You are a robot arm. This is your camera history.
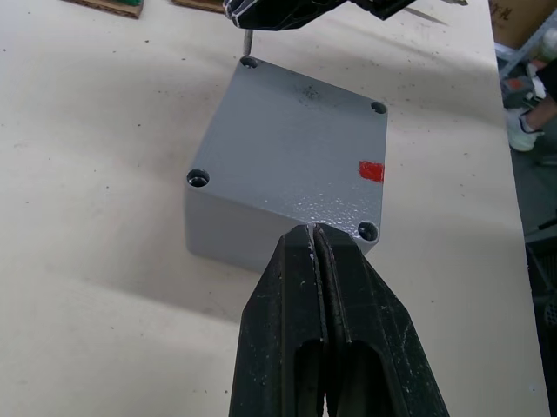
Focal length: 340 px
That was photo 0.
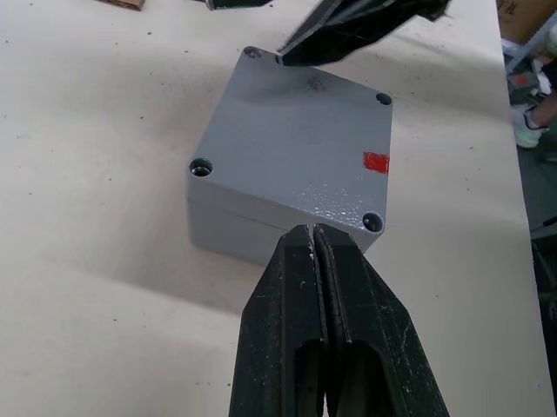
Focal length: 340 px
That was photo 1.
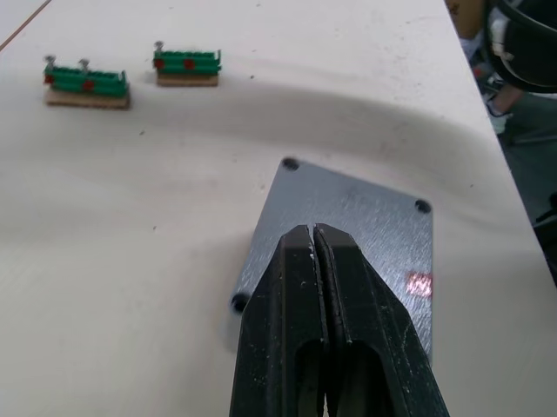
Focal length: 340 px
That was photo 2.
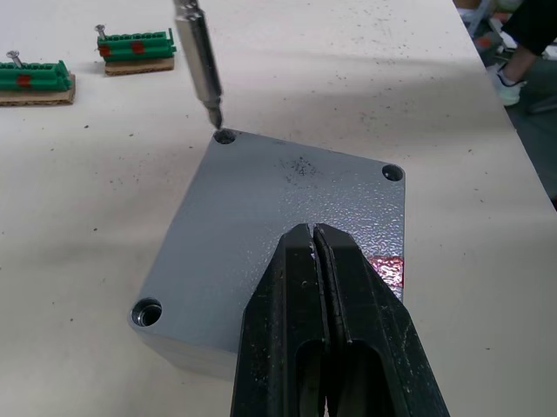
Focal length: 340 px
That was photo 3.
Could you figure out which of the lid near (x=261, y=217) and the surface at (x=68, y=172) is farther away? That's the surface at (x=68, y=172).
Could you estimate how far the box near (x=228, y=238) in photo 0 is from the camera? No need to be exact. About 14 centimeters from the camera.
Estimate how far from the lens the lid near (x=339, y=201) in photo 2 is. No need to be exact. Looks like 14 centimeters.
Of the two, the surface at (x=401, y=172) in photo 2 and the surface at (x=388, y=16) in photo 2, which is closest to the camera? Going with the surface at (x=401, y=172) in photo 2.
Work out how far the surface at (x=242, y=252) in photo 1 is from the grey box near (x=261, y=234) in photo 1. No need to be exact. I get 2 centimeters.
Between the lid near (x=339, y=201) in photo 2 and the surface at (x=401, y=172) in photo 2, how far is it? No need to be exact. Around 11 centimeters.
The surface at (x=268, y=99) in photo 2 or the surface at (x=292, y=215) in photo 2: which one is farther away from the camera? I think the surface at (x=268, y=99) in photo 2.
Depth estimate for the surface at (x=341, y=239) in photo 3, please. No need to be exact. I'd say 9 centimeters.
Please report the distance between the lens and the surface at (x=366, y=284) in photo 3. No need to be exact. Roughly 7 centimeters.
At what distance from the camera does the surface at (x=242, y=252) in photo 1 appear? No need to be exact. 15 centimeters or so.
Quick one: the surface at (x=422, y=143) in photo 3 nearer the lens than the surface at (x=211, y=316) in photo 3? no
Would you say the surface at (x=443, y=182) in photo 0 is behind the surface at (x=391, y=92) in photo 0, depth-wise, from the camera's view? no
